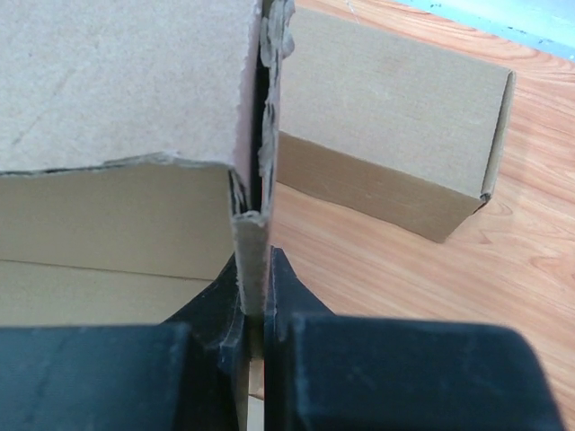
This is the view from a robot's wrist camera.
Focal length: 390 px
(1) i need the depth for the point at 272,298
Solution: ~9.4 cm
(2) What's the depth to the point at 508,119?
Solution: ~22.4 cm
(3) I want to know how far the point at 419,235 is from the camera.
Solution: ~25.2 cm
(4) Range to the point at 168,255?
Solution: ~19.8 cm
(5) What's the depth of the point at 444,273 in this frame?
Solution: ~24.4 cm
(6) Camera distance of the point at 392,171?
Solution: ~21.3 cm
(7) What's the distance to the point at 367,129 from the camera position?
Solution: ~21.8 cm
